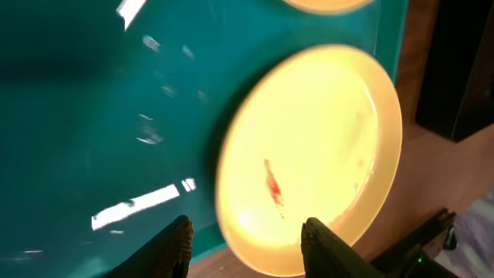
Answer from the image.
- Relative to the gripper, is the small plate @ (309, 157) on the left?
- nope
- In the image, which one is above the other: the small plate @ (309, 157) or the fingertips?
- In the image, the small plate @ (309, 157) is above the fingertips.
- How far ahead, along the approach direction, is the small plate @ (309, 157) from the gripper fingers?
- Along the gripper's pointing direction, the small plate @ (309, 157) lies ahead of the fingertips by 0.114 metres.
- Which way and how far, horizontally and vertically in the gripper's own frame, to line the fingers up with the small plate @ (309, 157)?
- In the gripper frame, pointing the fingers straight at the small plate @ (309, 157) calls for a shift of 0.053 metres to the right and 0.035 metres down.
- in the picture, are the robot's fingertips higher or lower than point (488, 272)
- The robot's fingertips are higher in the picture.
